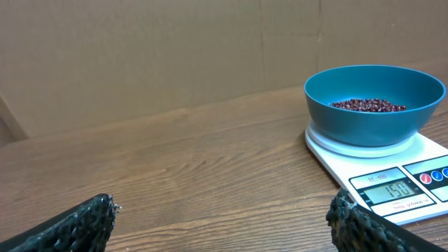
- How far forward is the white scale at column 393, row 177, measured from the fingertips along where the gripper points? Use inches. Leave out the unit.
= 5.9
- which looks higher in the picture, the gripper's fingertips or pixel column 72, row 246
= the gripper's fingertips
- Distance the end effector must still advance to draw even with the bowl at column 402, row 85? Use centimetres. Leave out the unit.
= 26.9
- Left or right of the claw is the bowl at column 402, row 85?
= right
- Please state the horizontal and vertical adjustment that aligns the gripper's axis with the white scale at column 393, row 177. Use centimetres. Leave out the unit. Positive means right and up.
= (20.6, -10.5)
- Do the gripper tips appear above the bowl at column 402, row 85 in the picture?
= no
